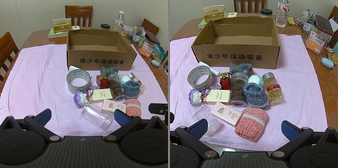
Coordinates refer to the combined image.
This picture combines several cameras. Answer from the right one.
1. Quick question, how long is the red toy near 225,82? A rough figure will do.
2 inches.
2. Which is the more distant of the pink carton near 226,113 and the tabletop near 330,87?
The tabletop.
3. How far away does the pink knitted sock near 252,124 sit from the point where this was shot? A rough figure will do.
11 inches.
4. what is distance between the pink carton near 226,113 and the pink knitted sock near 252,124
A rough figure will do.
3 inches.
